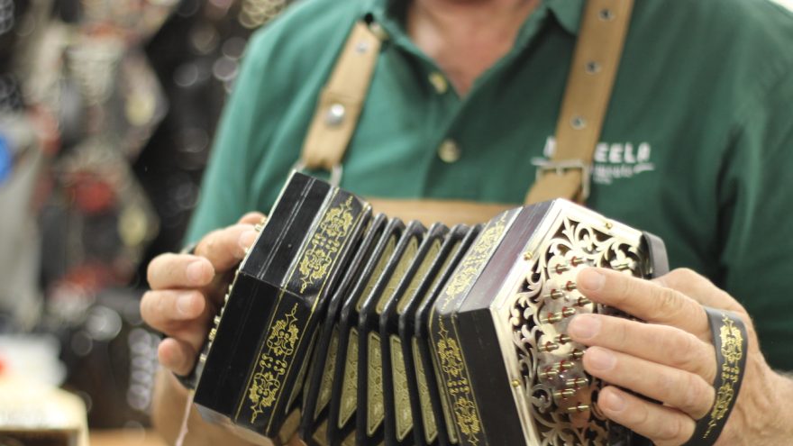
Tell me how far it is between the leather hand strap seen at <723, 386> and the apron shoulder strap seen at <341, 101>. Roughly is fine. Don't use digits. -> Thirty-eight centimetres
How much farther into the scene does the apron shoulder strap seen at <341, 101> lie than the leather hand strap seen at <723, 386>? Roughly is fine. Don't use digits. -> Twenty-eight centimetres
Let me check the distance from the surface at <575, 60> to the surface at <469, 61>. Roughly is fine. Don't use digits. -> Eight centimetres
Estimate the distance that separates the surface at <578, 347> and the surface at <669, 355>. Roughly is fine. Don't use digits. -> Five centimetres
